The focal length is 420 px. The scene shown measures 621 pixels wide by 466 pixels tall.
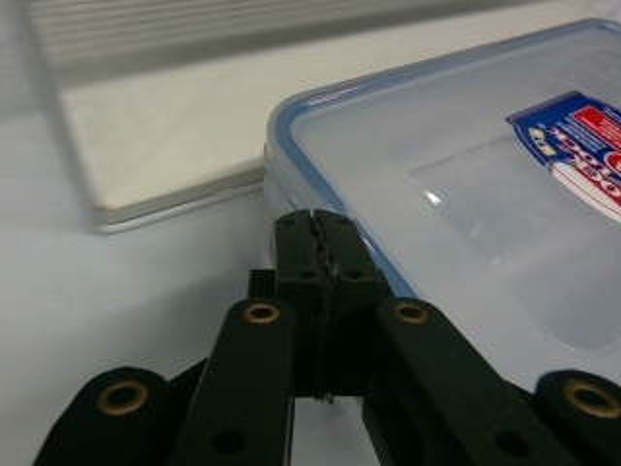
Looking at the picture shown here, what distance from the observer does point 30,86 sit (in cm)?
20.4

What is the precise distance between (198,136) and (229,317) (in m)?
0.139

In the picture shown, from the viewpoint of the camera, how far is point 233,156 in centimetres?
19.0

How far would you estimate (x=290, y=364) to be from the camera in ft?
0.202

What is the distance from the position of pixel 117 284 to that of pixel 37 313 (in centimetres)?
2.9

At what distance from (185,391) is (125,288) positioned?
0.346 ft

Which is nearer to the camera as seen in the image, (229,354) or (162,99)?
(229,354)

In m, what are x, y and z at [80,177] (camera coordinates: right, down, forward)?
(-0.103, -0.025, 0.179)

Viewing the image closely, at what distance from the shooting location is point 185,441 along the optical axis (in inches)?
1.87

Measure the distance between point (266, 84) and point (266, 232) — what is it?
9.0 cm

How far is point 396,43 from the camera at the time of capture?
0.267 metres

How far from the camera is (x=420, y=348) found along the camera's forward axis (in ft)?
0.218

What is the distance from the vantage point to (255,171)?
190 mm

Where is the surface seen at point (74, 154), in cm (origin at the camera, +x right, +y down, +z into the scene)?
(-10.9, -3.6, 18.5)

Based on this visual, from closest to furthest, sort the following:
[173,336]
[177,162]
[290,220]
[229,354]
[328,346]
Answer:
[229,354] → [328,346] → [290,220] → [173,336] → [177,162]

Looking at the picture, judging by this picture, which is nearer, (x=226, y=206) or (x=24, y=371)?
(x=24, y=371)

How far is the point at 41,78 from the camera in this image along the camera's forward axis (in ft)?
0.684

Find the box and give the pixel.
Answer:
[482, 195]
